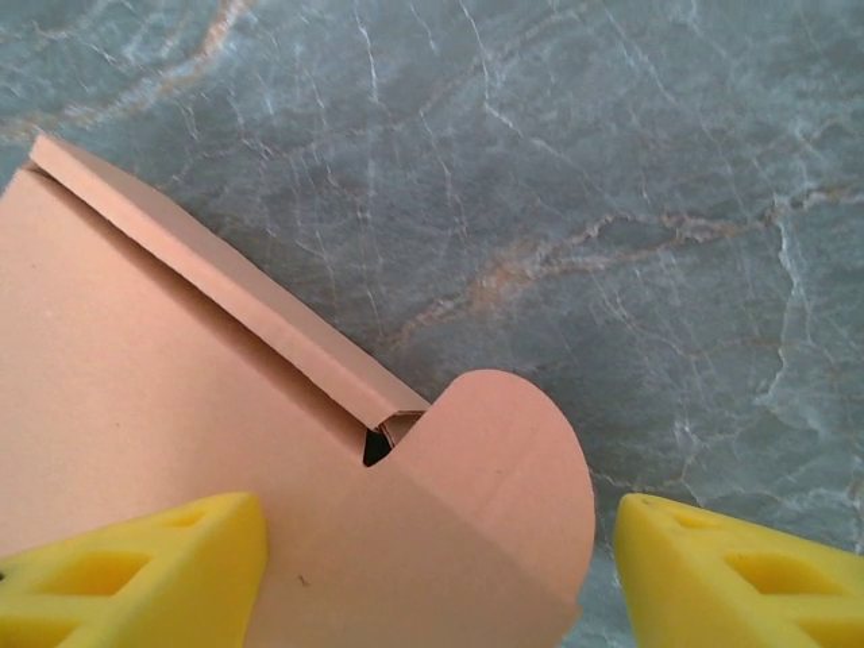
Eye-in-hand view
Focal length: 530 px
TCP correction for the paper box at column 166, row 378: Left: 5.2 cm; up: 1.8 cm.
axial distance tip to the paper box: 1.7 cm.
